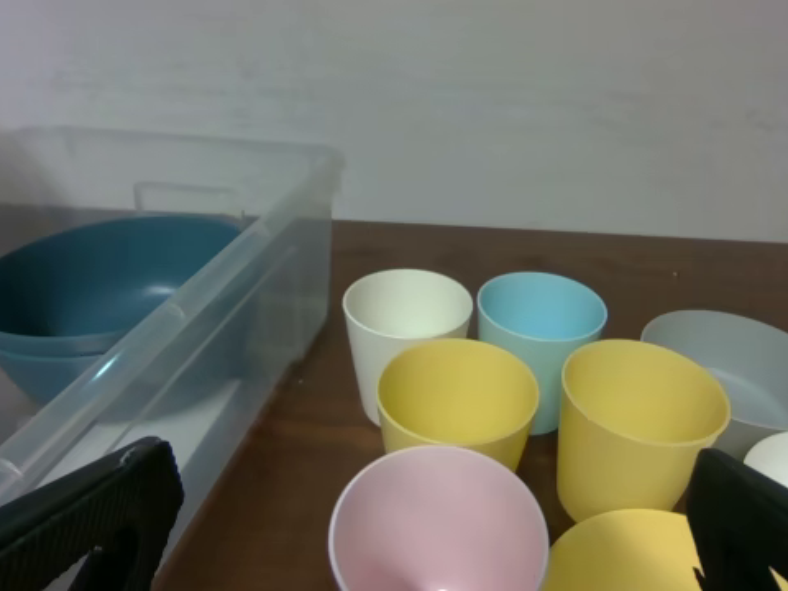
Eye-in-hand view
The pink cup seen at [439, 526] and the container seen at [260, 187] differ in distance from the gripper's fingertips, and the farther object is the container.
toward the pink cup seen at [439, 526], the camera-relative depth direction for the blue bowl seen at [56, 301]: closer
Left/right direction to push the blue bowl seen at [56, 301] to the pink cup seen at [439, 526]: right.
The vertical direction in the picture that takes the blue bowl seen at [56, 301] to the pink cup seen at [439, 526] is down.
